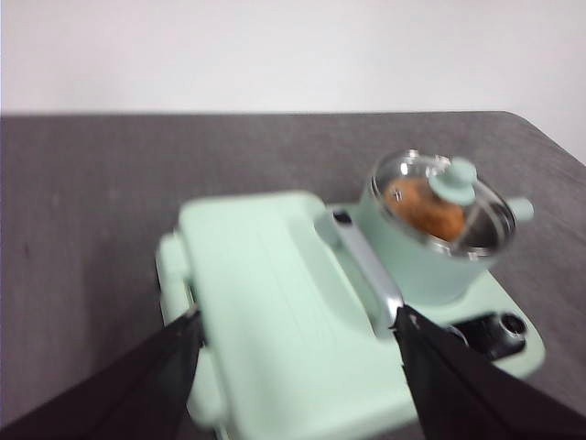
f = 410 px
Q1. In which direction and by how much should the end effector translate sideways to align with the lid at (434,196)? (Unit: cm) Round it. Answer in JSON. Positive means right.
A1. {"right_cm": 14}

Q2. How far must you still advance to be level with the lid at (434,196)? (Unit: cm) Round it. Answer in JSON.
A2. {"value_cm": 30}

